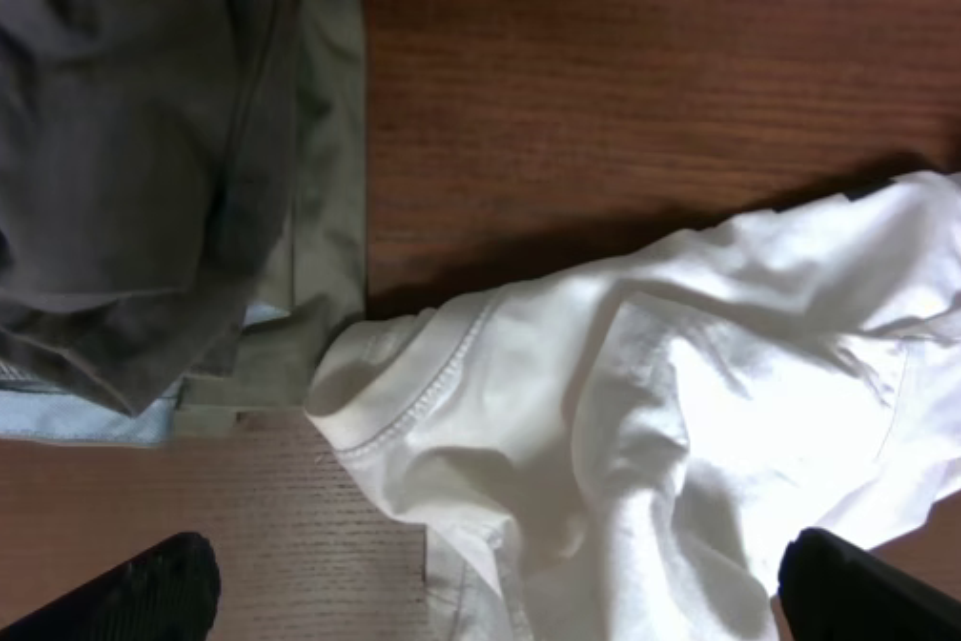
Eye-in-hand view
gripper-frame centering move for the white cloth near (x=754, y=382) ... 82 mm right, 27 mm down.
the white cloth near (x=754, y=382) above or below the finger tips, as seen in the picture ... Above.
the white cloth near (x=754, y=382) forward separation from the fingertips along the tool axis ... 105 mm.
